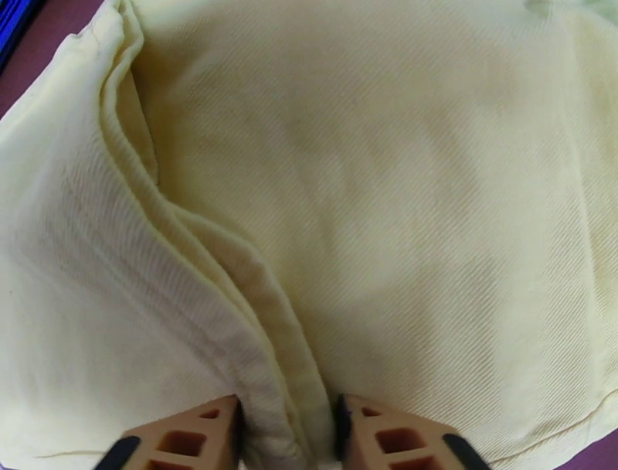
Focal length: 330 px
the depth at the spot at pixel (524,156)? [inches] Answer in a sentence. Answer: The estimated depth of the spot at pixel (524,156) from the camera is 2.9 in.
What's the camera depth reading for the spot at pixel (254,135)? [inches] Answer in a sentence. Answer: The z-distance from the camera to the spot at pixel (254,135) is 3.6 in.
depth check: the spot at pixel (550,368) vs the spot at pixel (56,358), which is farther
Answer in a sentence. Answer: Between the spot at pixel (56,358) and the spot at pixel (550,368), the one that lies farther from the camera is the spot at pixel (56,358).
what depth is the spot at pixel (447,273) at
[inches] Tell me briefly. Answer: The spot at pixel (447,273) sits 3.1 in from the camera.
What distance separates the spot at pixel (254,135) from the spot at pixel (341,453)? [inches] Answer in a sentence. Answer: The distance separating the spot at pixel (254,135) and the spot at pixel (341,453) is roughly 3.8 in.
